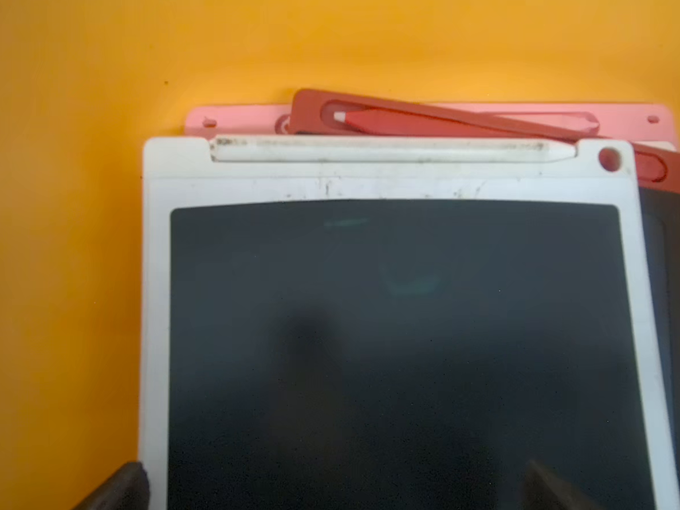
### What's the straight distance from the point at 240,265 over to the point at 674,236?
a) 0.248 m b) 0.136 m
b

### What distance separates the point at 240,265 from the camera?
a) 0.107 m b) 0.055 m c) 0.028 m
a

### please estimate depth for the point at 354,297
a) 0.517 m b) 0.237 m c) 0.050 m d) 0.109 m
d

